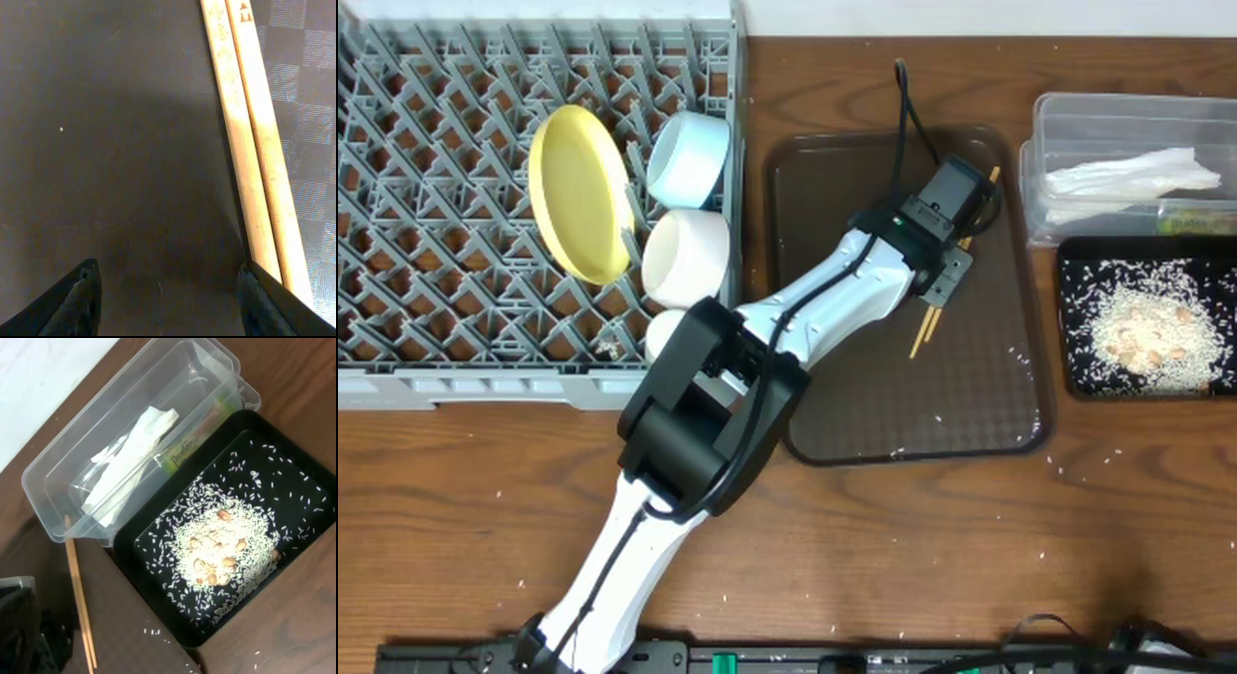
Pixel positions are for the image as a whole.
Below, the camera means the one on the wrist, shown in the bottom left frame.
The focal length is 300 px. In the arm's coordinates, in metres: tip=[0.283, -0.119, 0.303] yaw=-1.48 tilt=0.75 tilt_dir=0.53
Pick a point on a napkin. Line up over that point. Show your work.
Napkin: pixel (126, 444)
Going straight down, the gripper lands at: (277, 586)
Gap right in the image: about -0.212 m
Gap up in the image: about 0.211 m
Image right, in the arm's axes = (cos(yaw), sin(yaw)) = (cos(-1.48), sin(-1.48)) = (0.091, -0.996)
Image up, in the arm's axes = (-sin(yaw), cos(yaw)) = (0.996, 0.091)
Move = gap right * image right + gap up * image up = -0.212 * (0.091, -0.996) + 0.211 * (0.996, 0.091) = (0.191, 0.230) m
New position = tip + move = (0.283, -0.119) + (0.191, 0.230) = (0.474, 0.111) m
Distance to move = sqrt(0.191^2 + 0.230^2) = 0.299 m
Already lined up (within 0.02 m)? 0.299 >= 0.02, so no
